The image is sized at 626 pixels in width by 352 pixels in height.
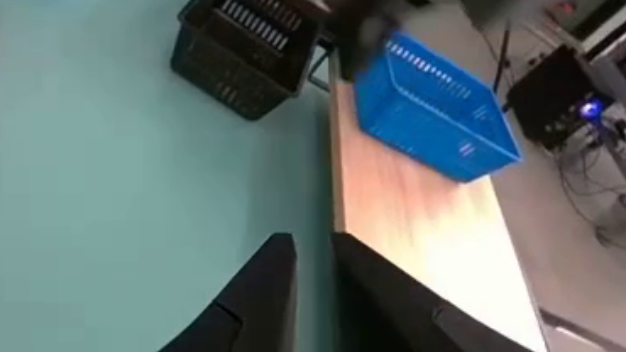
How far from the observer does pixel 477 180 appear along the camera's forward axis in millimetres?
563

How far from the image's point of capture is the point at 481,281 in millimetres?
453

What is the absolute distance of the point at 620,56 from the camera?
12.087 feet

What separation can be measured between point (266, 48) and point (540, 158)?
3156mm

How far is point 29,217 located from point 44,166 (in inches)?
1.51

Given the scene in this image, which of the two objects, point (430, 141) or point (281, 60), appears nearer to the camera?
point (430, 141)

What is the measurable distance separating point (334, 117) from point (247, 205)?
0.13 metres

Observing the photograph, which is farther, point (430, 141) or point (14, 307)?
point (430, 141)

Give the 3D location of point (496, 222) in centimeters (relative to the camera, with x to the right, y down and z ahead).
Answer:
(17.1, 4.3, 53.1)

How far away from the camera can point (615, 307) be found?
2.71 meters

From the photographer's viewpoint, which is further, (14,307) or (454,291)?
(454,291)

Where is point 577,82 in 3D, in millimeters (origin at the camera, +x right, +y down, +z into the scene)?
(1554, -555, 3354)

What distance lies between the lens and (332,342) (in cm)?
37.1

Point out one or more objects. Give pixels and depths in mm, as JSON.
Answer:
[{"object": "blue basket", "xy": [435, 114], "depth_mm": 458}, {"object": "black basket", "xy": [247, 29], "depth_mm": 546}]

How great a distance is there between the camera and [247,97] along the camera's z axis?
445mm

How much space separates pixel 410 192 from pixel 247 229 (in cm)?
15.3

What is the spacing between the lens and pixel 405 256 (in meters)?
0.41

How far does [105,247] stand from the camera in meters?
0.31
